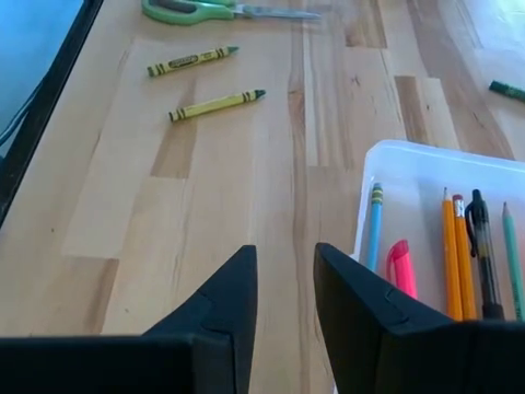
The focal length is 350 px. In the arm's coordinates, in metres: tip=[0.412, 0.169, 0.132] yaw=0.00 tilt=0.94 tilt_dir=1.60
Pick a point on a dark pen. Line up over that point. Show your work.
Dark pen: at (477, 211)
Spot straight below the gripper: (275, 343)
Gap right in the picture ≈ 0.149 m
Gap up in the picture ≈ 0.087 m
Picture right, in the arm's axes = (cos(yaw), sin(yaw)) = (cos(0.00), sin(0.00)) = (1.000, 0.000)
Picture up, in the arm's axes = (-sin(yaw), cos(yaw)) = (0.000, 1.000)
Move = gap right × picture right + gap up × picture up = 0.149 × (1.000, 0.000) + 0.087 × (0.000, 1.000) = (0.149, 0.087) m
Target = tip + move = (0.412, 0.169) + (0.149, 0.087) = (0.561, 0.256) m
Length of the move = √(0.149² + 0.087²) = 0.173 m
Lined up before the move (within 0.02 m)? 0.173 ≥ 0.02, so no
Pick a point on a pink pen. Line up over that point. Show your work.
Pink pen: at (399, 253)
Spot straight below the gripper: (275, 343)
Gap right in the picture ≈ 0.086 m
Gap up in the picture ≈ 0.056 m
Picture right, in the arm's axes = (cos(yaw), sin(yaw)) = (cos(0.00), sin(0.00)) = (1.000, 0.000)
Picture up, in the arm's axes = (-sin(yaw), cos(yaw)) = (0.000, 1.000)
Move = gap right × picture right + gap up × picture up = 0.086 × (1.000, 0.000) + 0.056 × (0.000, 1.000) = (0.086, 0.056) m
Target = tip + move = (0.412, 0.169) + (0.086, 0.056) = (0.498, 0.225) m
Length of the move = √(0.086² + 0.056²) = 0.103 m
Lined up before the move (within 0.02 m)? 0.103 ≥ 0.02, so no
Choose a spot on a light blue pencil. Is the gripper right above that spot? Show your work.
Light blue pencil: at (377, 192)
Spot straight below the gripper: (275, 343)
Gap right in the picture ≈ 0.081 m
Gap up in the picture ≈ 0.107 m
Picture right, in the arm's axes = (cos(yaw), sin(yaw)) = (cos(0.00), sin(0.00)) = (1.000, 0.000)
Picture up, in the arm's axes = (-sin(yaw), cos(yaw)) = (0.000, 1.000)
Move = gap right × picture right + gap up × picture up = 0.081 × (1.000, 0.000) + 0.107 × (0.000, 1.000) = (0.081, 0.107) m
Target = tip + move = (0.412, 0.169) + (0.081, 0.107) = (0.493, 0.276) m
Length of the move = √(0.081² + 0.107²) = 0.134 m
Lined up (within 0.02 m)? 0.134 ≥ 0.02, so no
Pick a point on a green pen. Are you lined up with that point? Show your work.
Green pen: at (511, 92)
Spot straight below the gripper: (275, 343)
Gap right in the picture ≈ 0.227 m
Gap up in the picture ≈ 0.217 m
Picture right, in the arm's axes = (cos(yaw), sin(yaw)) = (cos(0.00), sin(0.00)) = (1.000, 0.000)
Picture up, in the arm's axes = (-sin(yaw), cos(yaw)) = (0.000, 1.000)
Move = gap right × picture right + gap up × picture up = 0.227 × (1.000, 0.000) + 0.217 × (0.000, 1.000) = (0.227, 0.217) m
Target = tip + move = (0.412, 0.169) + (0.227, 0.217) = (0.639, 0.386) m
Length of the move = √(0.227² + 0.217²) = 0.314 m
Lined up (within 0.02 m)? 0.314 ≥ 0.02, so no
